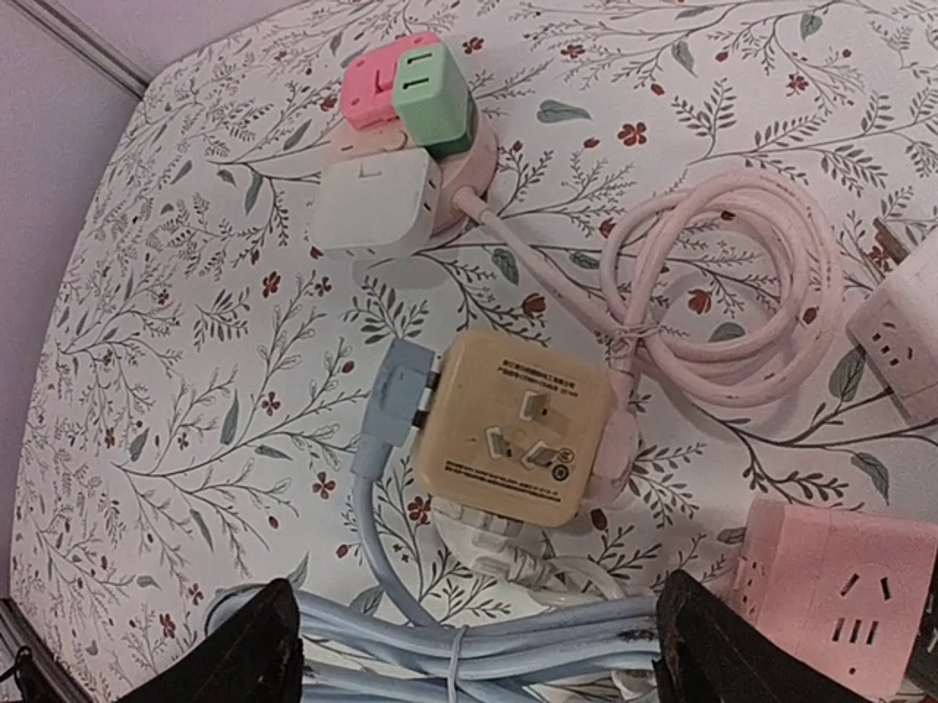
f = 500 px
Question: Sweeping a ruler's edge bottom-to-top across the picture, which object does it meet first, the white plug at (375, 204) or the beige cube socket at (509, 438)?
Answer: The beige cube socket

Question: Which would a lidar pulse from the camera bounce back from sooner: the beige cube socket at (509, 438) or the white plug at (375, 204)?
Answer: The beige cube socket

